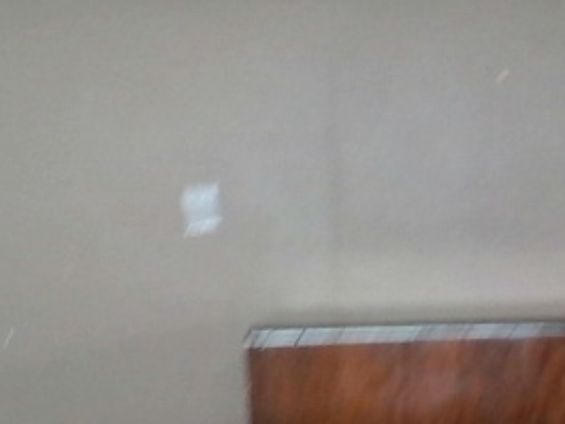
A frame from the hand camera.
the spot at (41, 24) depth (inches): 24.1
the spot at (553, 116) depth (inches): 22.6
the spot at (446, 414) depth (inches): 14.2
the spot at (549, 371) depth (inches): 14.1
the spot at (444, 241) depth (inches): 22.6
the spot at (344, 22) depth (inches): 23.3
